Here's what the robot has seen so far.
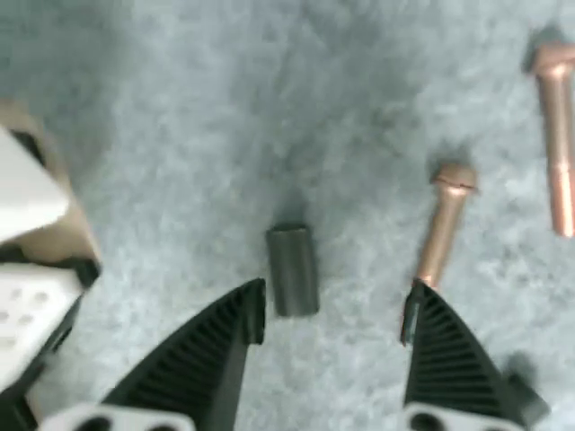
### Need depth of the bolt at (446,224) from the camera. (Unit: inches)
6.0 inches

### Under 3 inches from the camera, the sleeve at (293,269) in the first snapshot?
no

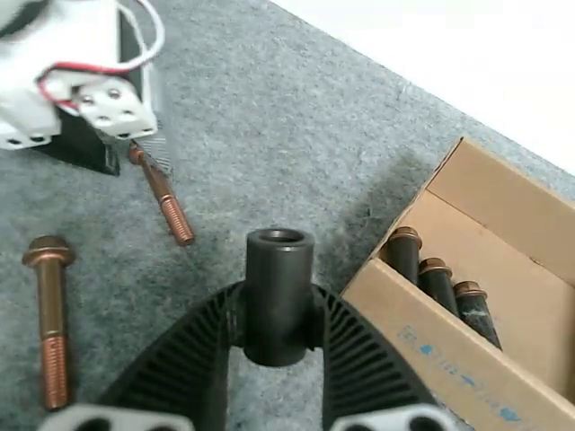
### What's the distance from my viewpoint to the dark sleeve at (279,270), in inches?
4.4 inches

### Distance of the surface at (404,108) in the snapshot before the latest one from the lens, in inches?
5.9 inches

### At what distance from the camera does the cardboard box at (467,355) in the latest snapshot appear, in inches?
6.7 inches

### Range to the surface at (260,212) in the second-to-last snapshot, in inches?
6.1 inches

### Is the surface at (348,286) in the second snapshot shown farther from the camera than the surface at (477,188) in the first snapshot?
yes

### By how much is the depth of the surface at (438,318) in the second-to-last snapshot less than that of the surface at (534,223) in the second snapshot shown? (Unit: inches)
6.5 inches

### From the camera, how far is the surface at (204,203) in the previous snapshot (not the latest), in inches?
6.0 inches

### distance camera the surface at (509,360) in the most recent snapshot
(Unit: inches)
6.4 inches

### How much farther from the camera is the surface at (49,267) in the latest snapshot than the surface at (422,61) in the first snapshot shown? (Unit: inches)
1.0 inches

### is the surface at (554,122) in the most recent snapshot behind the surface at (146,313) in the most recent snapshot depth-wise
yes

